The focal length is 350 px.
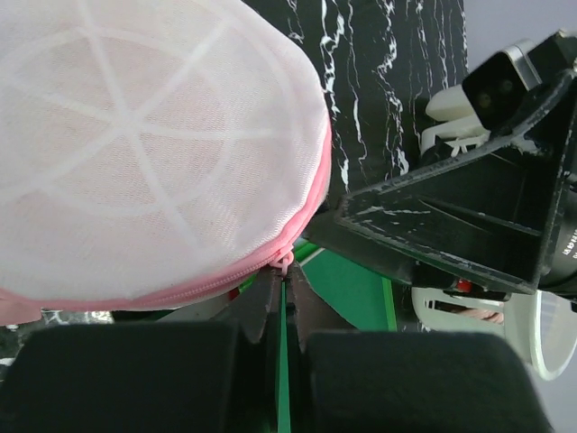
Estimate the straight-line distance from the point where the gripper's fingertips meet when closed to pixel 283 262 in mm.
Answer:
18

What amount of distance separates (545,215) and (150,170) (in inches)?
6.04

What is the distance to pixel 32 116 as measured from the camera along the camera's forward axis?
0.114m

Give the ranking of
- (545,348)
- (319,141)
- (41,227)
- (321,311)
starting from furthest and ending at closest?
(545,348), (319,141), (41,227), (321,311)

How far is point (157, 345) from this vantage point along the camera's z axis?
33mm

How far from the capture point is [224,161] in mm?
130

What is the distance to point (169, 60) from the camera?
0.428 ft

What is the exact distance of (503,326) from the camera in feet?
1.269

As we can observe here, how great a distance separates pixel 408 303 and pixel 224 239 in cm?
43.7

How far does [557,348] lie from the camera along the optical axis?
1.656 feet

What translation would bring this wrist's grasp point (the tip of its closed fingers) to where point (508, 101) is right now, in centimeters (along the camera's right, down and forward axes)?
(13.8, -9.3, 6.8)

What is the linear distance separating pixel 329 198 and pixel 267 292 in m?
0.284

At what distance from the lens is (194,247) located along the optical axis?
4.67 inches

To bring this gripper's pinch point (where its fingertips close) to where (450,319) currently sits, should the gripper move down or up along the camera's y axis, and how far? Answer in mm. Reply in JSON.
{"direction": "down", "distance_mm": 106}

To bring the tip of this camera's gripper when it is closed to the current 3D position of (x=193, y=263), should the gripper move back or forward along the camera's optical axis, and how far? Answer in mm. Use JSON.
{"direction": "back", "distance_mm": 33}

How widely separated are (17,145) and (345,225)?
0.117 meters

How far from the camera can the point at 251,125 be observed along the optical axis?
5.32 inches

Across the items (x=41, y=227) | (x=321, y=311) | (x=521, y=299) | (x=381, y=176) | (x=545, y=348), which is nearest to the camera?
(x=321, y=311)

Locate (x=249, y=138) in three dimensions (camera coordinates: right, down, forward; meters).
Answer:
(-0.015, -0.031, 0.134)

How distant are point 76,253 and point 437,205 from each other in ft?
0.444

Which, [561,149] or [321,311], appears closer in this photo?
[321,311]

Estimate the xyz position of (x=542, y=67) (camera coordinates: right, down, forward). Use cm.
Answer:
(14.4, -8.7, 19.8)

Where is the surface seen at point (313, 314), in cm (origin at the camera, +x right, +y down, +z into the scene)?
(0.6, 2.3, 8.7)

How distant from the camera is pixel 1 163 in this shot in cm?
10.9

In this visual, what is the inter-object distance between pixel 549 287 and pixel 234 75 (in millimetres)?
193

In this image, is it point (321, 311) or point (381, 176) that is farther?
point (381, 176)

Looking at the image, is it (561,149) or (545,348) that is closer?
(561,149)
